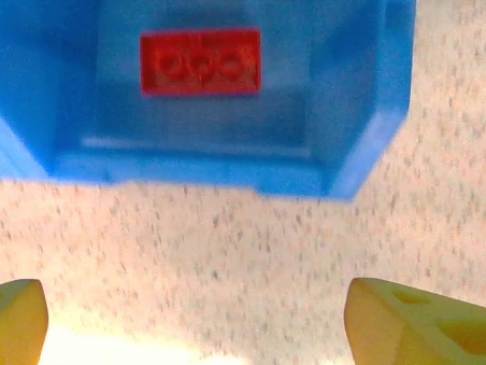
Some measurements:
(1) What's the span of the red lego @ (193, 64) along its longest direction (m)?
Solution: 0.063 meters.
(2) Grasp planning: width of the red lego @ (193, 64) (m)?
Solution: 0.033 meters.
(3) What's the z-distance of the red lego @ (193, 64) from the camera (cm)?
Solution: 22.4 centimeters.
